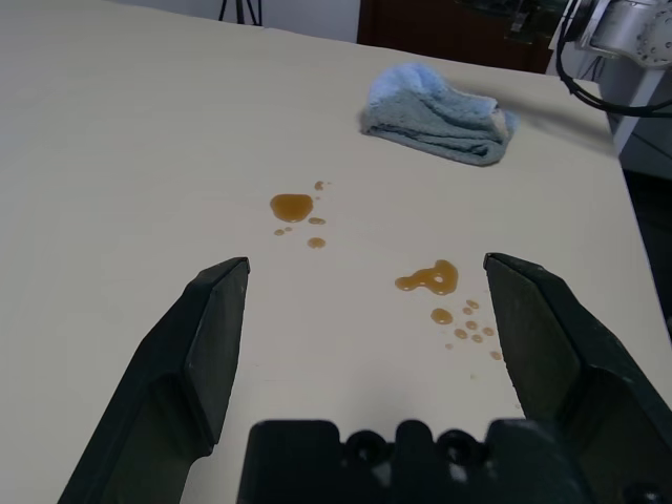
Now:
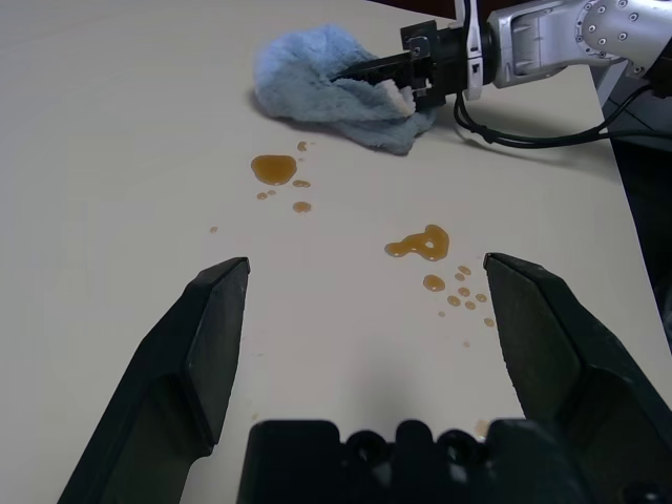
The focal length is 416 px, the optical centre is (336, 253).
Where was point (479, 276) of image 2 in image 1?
[486, 309]
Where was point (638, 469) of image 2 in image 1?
on the gripper
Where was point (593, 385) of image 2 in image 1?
on the gripper
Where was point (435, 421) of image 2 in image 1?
hidden
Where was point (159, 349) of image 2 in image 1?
on the gripper
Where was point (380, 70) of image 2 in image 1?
moved
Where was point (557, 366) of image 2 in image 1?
on the gripper
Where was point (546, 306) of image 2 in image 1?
on the gripper
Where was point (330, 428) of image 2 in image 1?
on the gripper
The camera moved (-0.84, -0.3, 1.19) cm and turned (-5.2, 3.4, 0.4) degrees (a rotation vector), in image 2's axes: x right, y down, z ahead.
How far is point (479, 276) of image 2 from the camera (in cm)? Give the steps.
Same point in image 1: (486, 309)
Lens distortion: small
With the camera's turn undone = (486, 309) rotated by (5.2, -3.4, -0.4) degrees = (458, 269)
Parallax in x = 458 − 479 = -21 px
Pixels from centre = 458 − 336 = 122 px
Depth = (focal length × move right − pixels from centre × move ahead) / parallax = (416 × (-0.84) − 122 × 1.19) / (-21) = (-349.44 − 145.18) / (-21) = -494.62 / (-21) = 23.6 cm
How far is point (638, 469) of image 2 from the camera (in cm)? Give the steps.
Same point in image 1: it moves with the camera, so can't triangulate
Estimated depth ≈ 6.6 cm
